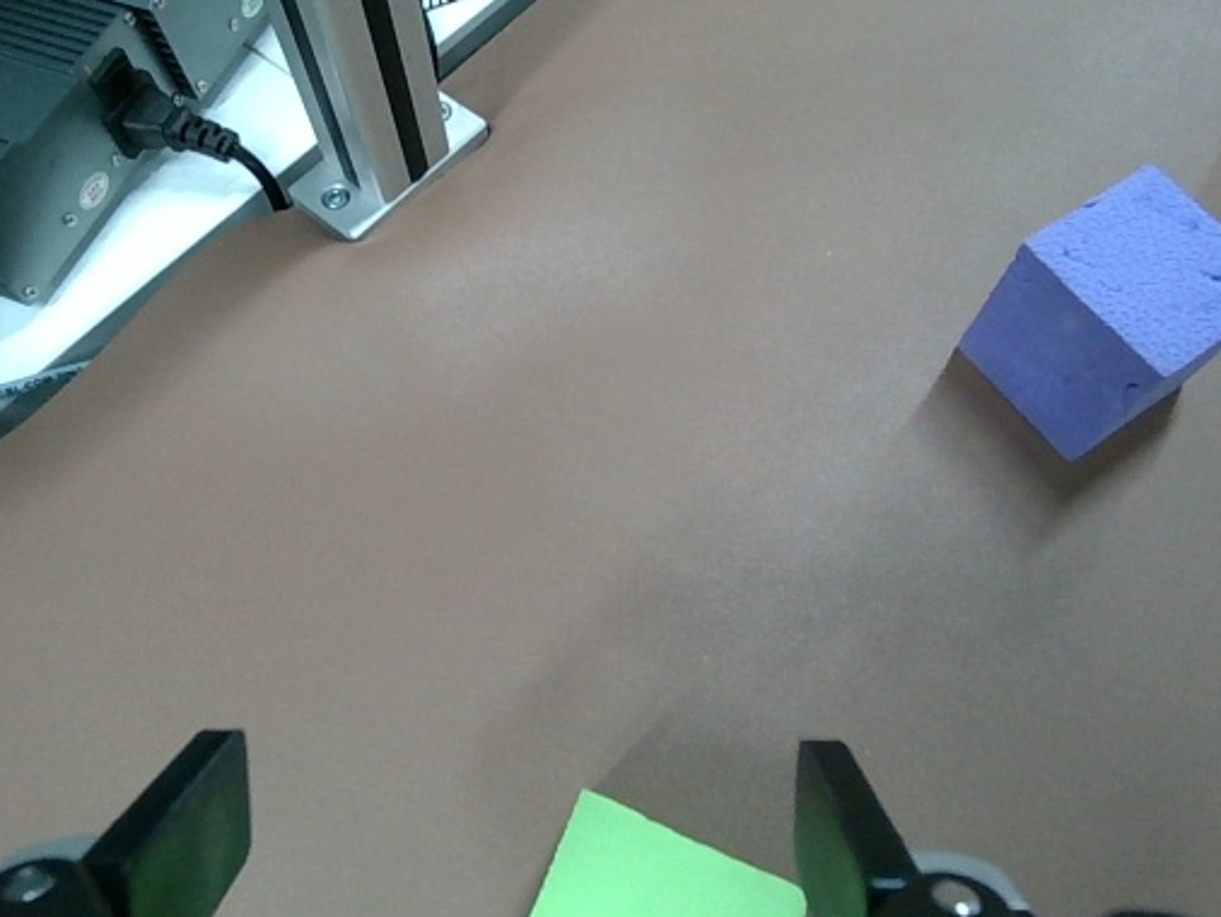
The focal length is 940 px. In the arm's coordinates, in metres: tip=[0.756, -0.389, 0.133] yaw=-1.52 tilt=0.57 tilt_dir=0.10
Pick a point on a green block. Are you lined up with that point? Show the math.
Green block: pixel (647, 915)
Where the gripper would land: (552, 824)
Offset right in the image ≈ 0.022 m
Offset up in the image ≈ -0.020 m
Image right, in the arm's axes = (cos(yaw), sin(yaw)) = (cos(-1.52), sin(-1.52)) = (0.051, -0.999)
Image up, in the arm's axes = (-sin(yaw), cos(yaw)) = (0.999, 0.051)
Move = offset right · image right + offset up · image up = 0.022 · (0.051, -0.999) + (-0.020) · (0.999, 0.051) = (-0.019, -0.023) m
Goal = tip + move = (0.756, -0.389) + (-0.019, -0.023) = (0.737, -0.412) m
Distance to move = √((-0.019)² + (-0.023)²) = 0.030 m
Lined up (within 0.02 m)? 0.030 ≥ 0.02, so no
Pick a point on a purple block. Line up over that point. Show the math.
Purple block: pixel (1135, 288)
Where the gripper would land: (552, 824)
Offset right in the image ≈ 0.183 m
Offset up in the image ≈ 0.150 m
Image right, in the arm's axes = (cos(yaw), sin(yaw)) = (cos(-1.52), sin(-1.52)) = (0.051, -0.999)
Image up, in the arm's axes = (-sin(yaw), cos(yaw)) = (0.999, 0.051)
Move = offset right · image right + offset up · image up = 0.183 · (0.051, -0.999) + 0.150 · (0.999, 0.051) = (0.159, -0.175) m
Goal = tip + move = (0.756, -0.389) + (0.159, -0.175) = (0.915, -0.564) m
Distance to move = √(0.159² + (-0.175)²) = 0.236 m
Lined up to begin with (within 0.02 m)? 0.236 ≥ 0.02, so no
